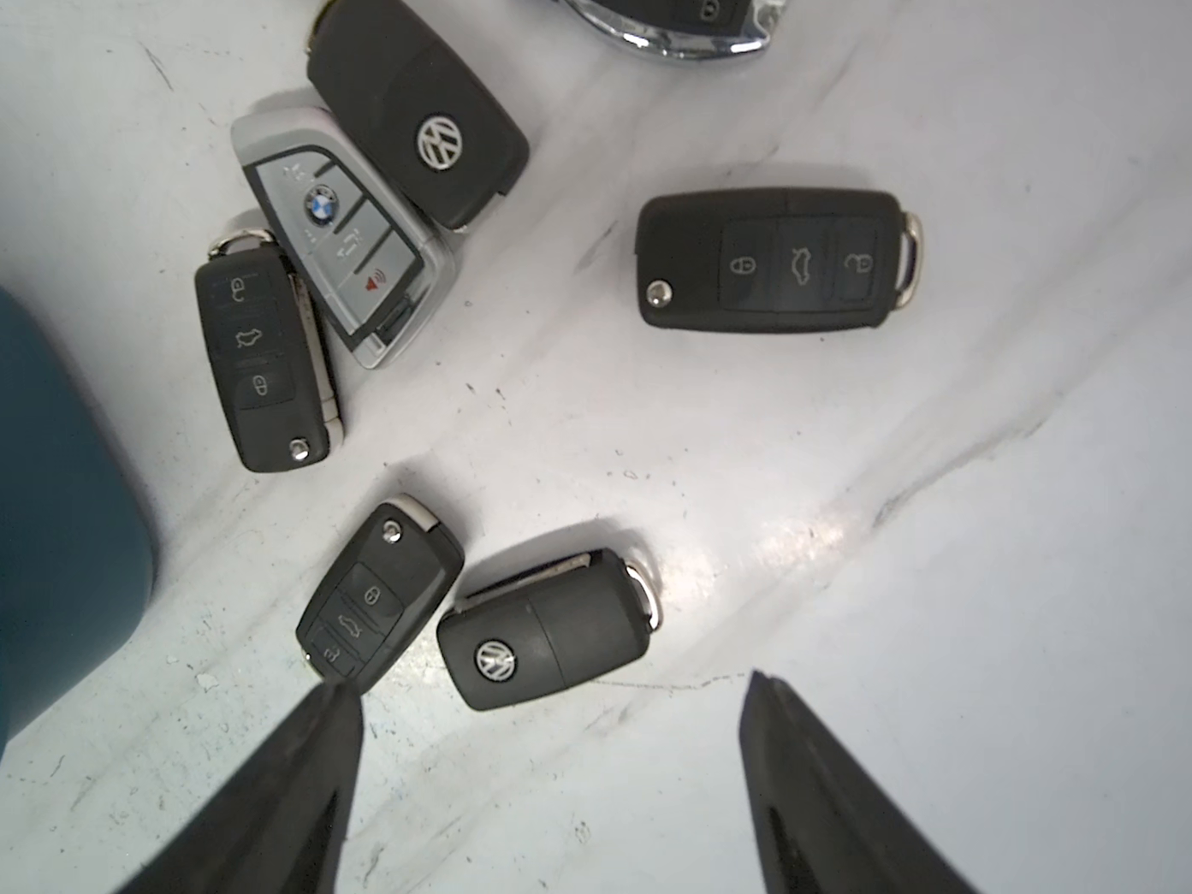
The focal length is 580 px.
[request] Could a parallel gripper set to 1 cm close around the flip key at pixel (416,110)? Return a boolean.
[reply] false
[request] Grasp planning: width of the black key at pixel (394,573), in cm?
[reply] around 3.3 cm
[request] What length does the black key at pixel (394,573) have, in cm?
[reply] around 6.3 cm
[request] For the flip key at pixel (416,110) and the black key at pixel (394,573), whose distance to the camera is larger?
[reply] the black key
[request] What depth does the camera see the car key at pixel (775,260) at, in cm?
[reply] around 14.2 cm
